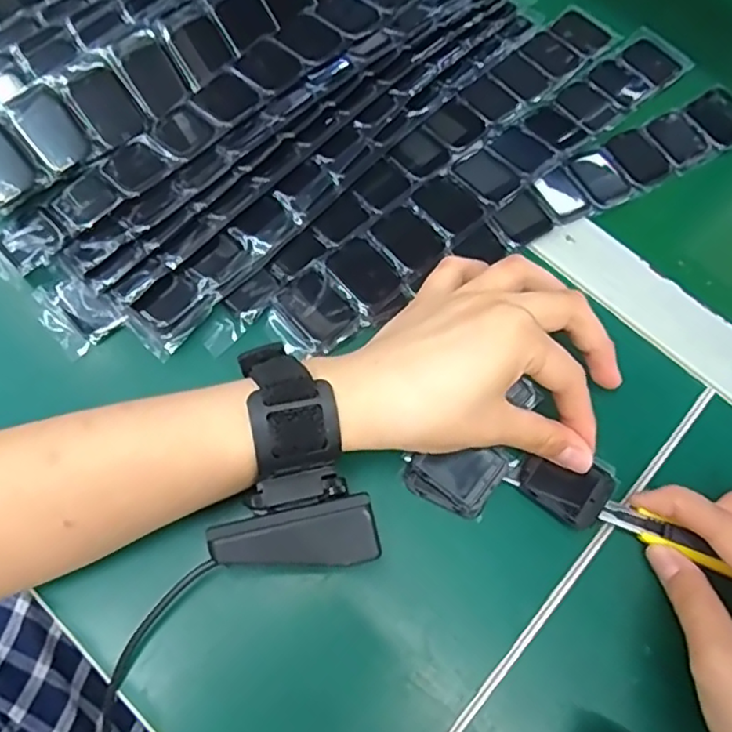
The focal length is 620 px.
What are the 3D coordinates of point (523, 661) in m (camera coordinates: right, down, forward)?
(0.071, 0.132, 0.279)

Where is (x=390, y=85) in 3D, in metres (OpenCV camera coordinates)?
(0.015, -0.167, 0.372)

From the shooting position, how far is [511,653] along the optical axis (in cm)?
27.9

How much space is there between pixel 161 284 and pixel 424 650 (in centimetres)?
21.6

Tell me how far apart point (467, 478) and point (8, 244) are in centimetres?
27.1

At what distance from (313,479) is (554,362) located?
11.7cm

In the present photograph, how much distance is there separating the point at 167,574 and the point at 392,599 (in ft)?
0.340

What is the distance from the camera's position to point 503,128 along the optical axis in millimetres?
388

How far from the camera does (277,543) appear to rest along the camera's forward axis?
10.30 inches

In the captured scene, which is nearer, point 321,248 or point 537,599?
point 537,599

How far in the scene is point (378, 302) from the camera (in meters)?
0.331

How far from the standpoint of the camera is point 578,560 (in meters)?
0.297

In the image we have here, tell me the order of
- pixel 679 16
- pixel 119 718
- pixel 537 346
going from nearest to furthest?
pixel 537 346 < pixel 119 718 < pixel 679 16

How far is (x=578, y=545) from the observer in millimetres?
299

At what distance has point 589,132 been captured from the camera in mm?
398

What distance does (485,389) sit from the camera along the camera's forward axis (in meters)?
0.264

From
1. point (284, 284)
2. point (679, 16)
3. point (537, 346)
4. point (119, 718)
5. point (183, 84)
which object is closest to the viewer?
point (537, 346)

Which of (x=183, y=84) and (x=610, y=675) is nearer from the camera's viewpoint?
(x=610, y=675)

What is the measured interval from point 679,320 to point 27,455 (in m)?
0.324

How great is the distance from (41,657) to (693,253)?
5.974ft

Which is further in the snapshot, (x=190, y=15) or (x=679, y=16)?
(x=679, y=16)

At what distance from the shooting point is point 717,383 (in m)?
0.330

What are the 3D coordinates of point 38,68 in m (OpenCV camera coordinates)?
(-0.181, -0.164, 0.344)
